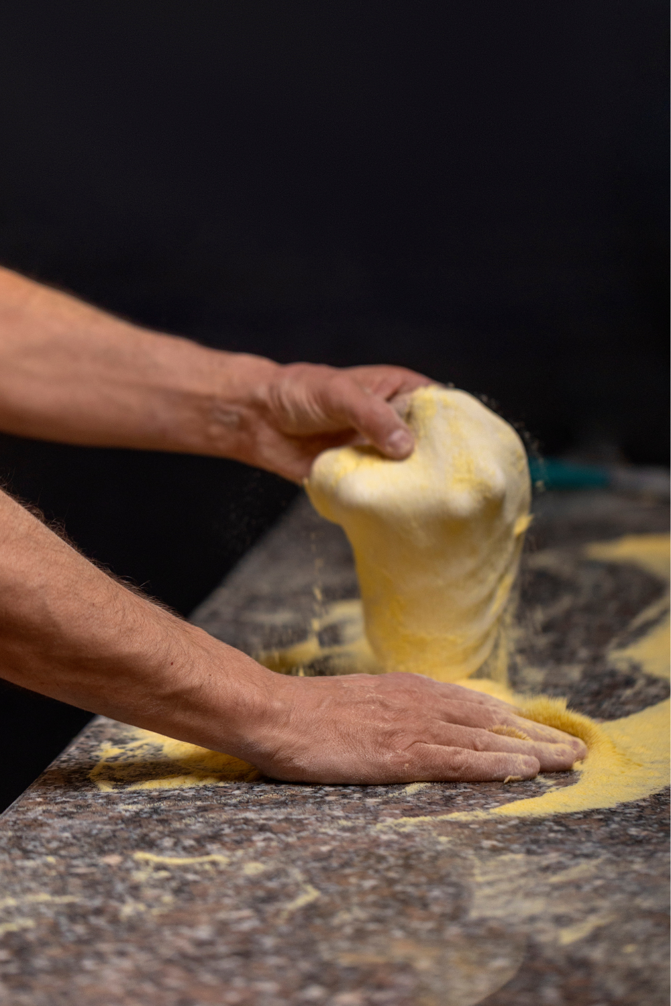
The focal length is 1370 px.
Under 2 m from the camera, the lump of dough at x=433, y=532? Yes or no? yes
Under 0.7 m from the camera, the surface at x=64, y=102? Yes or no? no
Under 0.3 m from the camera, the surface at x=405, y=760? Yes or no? no
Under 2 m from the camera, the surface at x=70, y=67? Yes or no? yes
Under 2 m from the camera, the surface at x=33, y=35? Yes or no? yes
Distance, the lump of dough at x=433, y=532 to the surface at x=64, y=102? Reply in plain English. The distance separating the lump of dough at x=433, y=532 and the surface at x=64, y=102 is roughly 459 mm.
